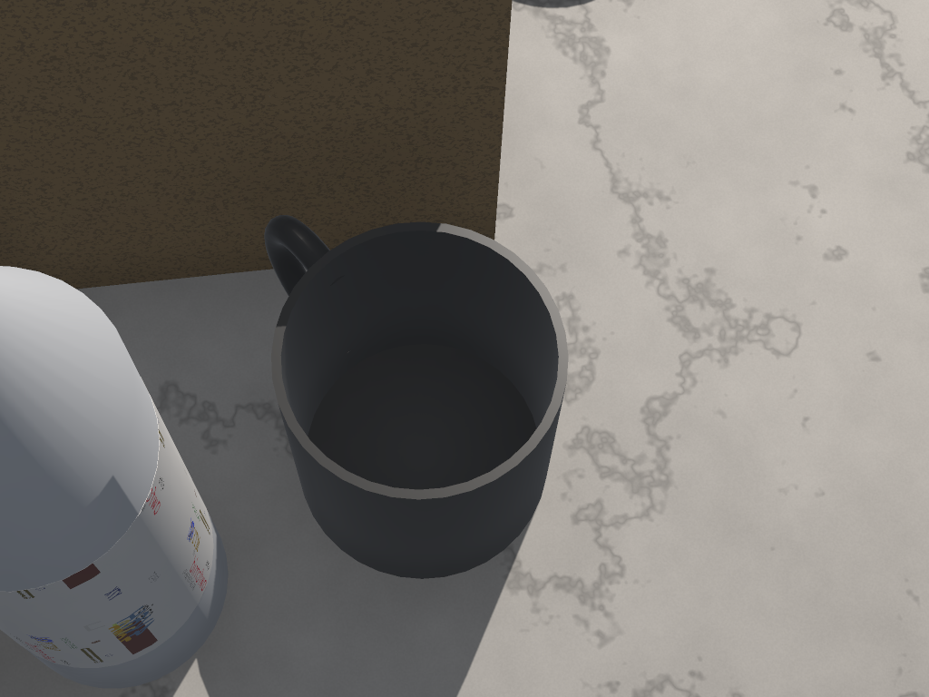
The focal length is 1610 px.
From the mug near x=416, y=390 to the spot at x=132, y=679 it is 14.4cm.
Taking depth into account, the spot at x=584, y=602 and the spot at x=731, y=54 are 23.3cm apart.
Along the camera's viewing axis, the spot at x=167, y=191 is 54.5cm out.
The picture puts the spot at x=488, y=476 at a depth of 47.9cm.
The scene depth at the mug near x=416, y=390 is 59.2cm.
